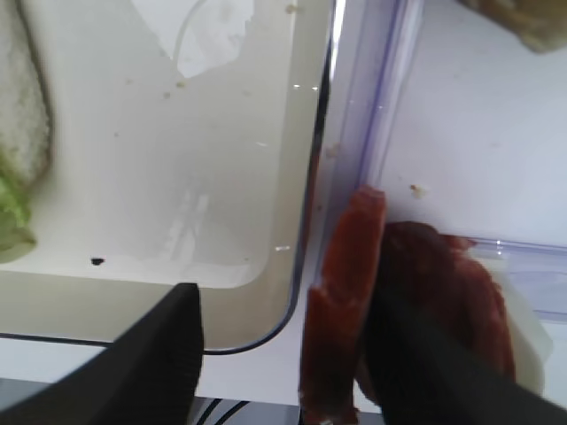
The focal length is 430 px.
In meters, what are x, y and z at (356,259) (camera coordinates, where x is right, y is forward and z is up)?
(0.016, 0.101, -0.014)

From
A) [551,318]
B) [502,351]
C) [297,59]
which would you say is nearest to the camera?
[502,351]

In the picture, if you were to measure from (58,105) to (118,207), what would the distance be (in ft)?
0.13

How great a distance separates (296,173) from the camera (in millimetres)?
150

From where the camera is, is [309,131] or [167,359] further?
[309,131]

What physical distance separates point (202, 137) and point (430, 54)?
0.249 ft

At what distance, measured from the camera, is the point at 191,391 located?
0.357 ft

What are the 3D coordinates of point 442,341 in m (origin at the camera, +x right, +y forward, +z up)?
(0.031, 0.087, -0.028)

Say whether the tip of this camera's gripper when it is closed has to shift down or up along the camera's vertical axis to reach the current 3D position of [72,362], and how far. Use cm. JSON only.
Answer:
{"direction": "down", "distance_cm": 4.2}

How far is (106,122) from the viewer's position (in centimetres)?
14.2

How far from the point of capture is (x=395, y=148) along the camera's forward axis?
0.15 m

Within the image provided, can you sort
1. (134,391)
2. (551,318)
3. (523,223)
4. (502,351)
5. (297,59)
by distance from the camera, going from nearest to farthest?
(134,391), (502,351), (297,59), (523,223), (551,318)

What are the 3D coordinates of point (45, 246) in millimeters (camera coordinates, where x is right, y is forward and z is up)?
(-92, 166, -18)

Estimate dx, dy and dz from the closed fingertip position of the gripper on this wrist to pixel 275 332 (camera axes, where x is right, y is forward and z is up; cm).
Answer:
(-0.3, 3.4, -1.4)

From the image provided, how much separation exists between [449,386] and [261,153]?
9.4cm

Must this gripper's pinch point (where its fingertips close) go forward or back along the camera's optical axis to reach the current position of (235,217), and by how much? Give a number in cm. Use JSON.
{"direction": "forward", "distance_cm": 3.9}

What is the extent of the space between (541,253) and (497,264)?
0.02m

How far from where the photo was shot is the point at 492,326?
11.0 centimetres

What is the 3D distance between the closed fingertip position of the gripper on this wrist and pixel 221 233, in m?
0.05

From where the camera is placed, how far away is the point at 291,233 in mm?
162

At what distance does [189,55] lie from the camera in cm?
13.1

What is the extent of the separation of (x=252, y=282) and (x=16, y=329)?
0.09 metres

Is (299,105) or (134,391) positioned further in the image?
(299,105)

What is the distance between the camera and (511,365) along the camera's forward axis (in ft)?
0.36

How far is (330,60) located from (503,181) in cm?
7.4

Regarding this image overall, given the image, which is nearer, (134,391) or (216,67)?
(134,391)

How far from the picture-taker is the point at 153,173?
15.1cm
